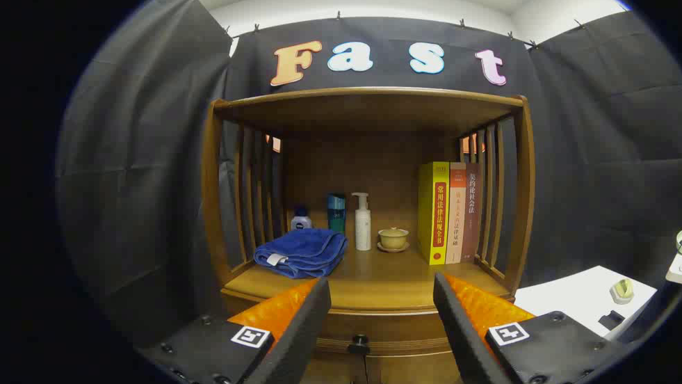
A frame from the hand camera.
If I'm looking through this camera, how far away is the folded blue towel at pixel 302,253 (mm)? approximately 479mm
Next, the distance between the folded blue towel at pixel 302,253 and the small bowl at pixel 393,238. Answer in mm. approximately 251mm
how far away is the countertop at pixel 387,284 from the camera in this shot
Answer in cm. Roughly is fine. approximately 42cm
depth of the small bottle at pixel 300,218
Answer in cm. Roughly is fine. approximately 68cm
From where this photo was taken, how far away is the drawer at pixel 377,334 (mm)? approximately 330mm
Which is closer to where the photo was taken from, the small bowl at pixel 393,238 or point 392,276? point 392,276
